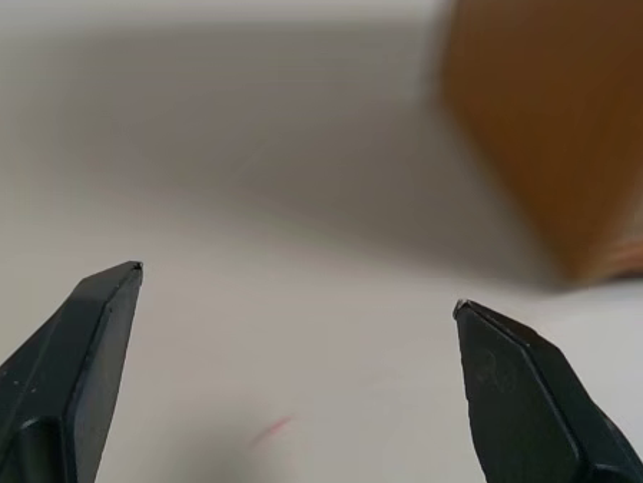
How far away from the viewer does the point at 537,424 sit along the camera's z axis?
0.080 metres

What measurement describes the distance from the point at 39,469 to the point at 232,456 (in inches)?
3.00

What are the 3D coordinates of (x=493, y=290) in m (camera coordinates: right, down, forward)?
(0.054, 0.016, 0.184)

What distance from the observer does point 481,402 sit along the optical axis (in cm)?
9.8

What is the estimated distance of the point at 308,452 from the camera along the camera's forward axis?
0.457 ft

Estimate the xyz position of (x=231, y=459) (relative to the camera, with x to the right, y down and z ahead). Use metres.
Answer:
(-0.022, 0.054, 0.135)

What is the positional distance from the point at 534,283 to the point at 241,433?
10.6 cm

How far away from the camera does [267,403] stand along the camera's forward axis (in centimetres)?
14.8

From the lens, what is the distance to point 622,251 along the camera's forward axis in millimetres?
175

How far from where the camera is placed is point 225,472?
0.133 m

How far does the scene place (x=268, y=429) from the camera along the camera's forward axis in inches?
5.62

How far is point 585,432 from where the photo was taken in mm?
74

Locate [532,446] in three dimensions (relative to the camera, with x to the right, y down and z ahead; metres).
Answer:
(0.029, 0.029, 0.081)

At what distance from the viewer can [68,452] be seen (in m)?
0.065
